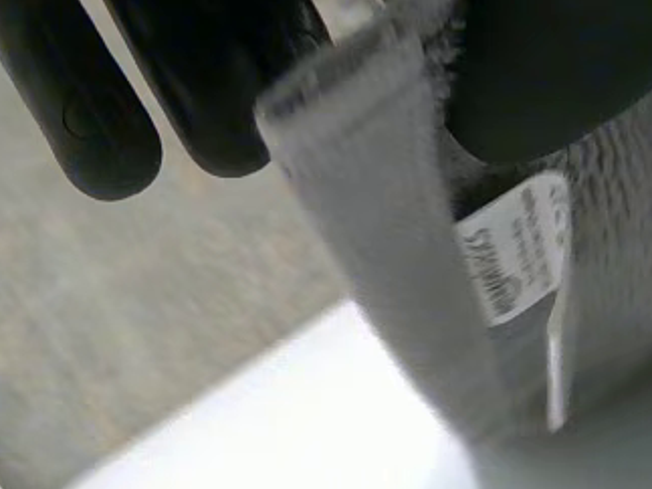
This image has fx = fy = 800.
In this picture, how far from the camera is point (136,390)? Measure in centimetres. Return JSON.

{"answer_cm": 62.7}

Which one is less deep in the scene, point (326,453) or point (251,441)? Return JSON.

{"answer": "point (326,453)"}

What distance separates point (17,443) from point (7,423)? Measure in centimetres. Return JSON.

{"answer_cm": 1.8}

